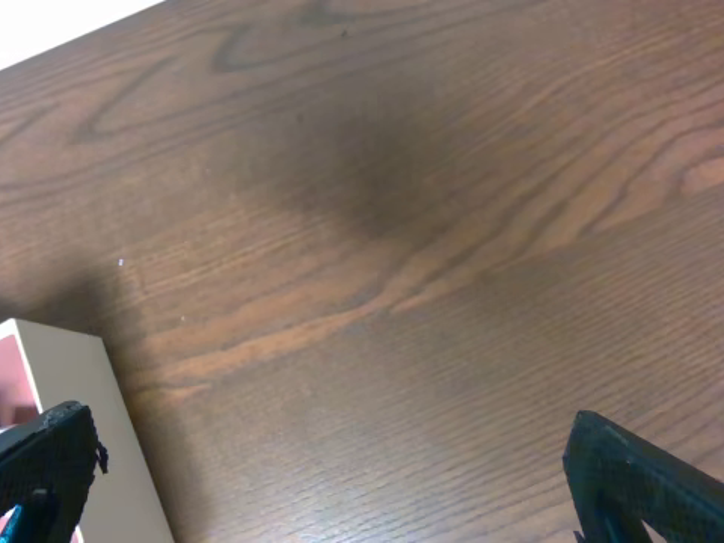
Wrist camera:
**Question:** Would you say the box at 32,364 is left or right of the gripper?
**Answer:** Left

**Question:** Robot, how far forward along the tool axis is the box at 32,364 from your fingertips? [inches]
**Answer:** Roughly 6.2 in

